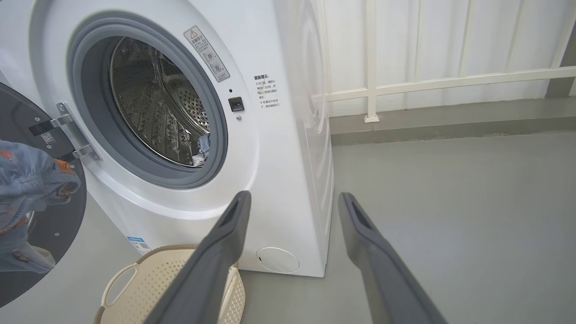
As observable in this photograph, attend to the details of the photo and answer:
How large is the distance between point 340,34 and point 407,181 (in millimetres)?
700

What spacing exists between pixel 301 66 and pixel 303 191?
220mm

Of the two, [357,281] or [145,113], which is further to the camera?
[145,113]

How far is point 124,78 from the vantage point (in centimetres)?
54.6

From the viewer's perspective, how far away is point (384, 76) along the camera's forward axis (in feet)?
3.442

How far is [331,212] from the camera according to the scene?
2.381 ft

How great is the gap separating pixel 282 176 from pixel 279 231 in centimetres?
15.3

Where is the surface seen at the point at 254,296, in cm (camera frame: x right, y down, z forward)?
(-8.8, 35.1, 55.2)

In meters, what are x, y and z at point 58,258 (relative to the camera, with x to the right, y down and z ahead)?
(-0.511, 0.221, 0.452)

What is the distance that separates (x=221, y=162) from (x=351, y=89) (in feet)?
2.865

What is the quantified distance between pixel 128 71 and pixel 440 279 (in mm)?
923

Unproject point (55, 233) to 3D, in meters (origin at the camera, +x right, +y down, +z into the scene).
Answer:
(-0.505, 0.160, 0.443)

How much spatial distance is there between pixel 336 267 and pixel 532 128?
3.482 feet

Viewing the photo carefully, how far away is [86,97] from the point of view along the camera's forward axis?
0.437 m

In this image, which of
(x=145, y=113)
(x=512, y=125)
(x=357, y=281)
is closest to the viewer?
(x=357, y=281)

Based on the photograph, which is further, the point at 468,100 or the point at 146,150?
the point at 468,100

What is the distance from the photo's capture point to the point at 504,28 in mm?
847

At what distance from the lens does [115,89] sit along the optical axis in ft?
1.686

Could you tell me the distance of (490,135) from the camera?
0.934 meters

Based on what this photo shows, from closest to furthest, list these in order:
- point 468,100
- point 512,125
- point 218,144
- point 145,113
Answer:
point 218,144 → point 145,113 → point 512,125 → point 468,100

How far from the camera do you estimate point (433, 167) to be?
837mm

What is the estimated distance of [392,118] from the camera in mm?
1121

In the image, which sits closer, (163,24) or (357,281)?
(163,24)
